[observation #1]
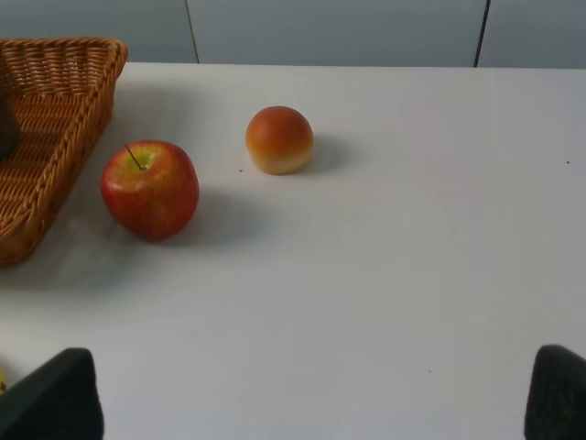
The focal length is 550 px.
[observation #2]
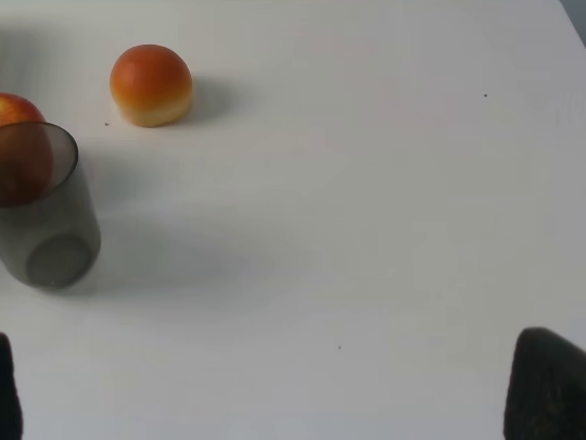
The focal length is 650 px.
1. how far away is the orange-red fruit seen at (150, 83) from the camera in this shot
51.0 centimetres
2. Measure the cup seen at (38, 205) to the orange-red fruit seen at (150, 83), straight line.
18.0 centimetres
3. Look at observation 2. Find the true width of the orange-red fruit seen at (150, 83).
6.5 centimetres
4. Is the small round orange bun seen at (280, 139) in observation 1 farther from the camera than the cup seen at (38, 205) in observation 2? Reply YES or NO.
YES
